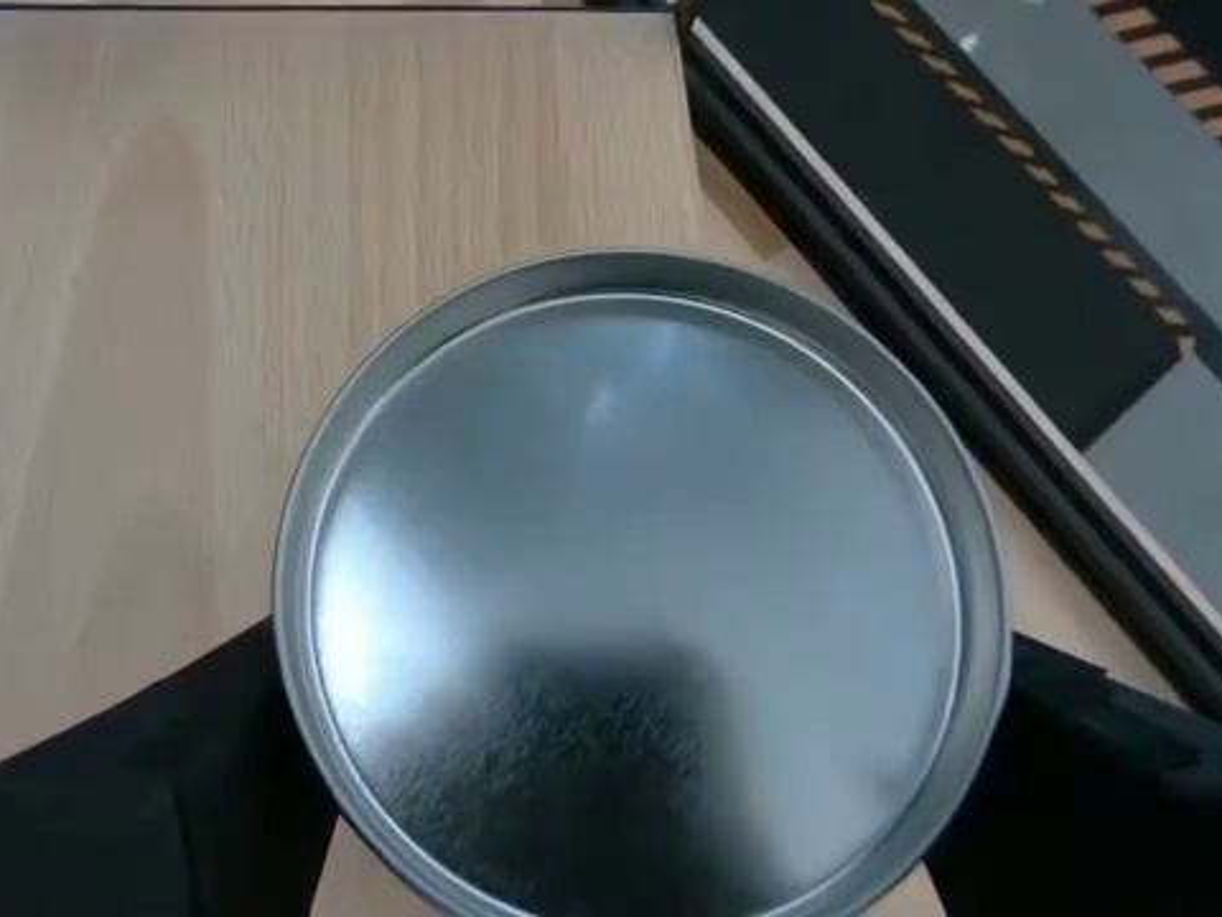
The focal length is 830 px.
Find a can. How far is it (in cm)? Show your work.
Position in the image: (642, 607)
Edges: (276, 582), (1001, 582)
Span in the image = 1001 − 276 = 725 px
Physical span ≈ 6.8 cm
Distance = focal length × physical span ÷ span in the image = 830 × 6.8 ÷ 725 = 7.8 cm
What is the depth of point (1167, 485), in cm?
38.7
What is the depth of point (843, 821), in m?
0.07
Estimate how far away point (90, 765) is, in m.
0.06
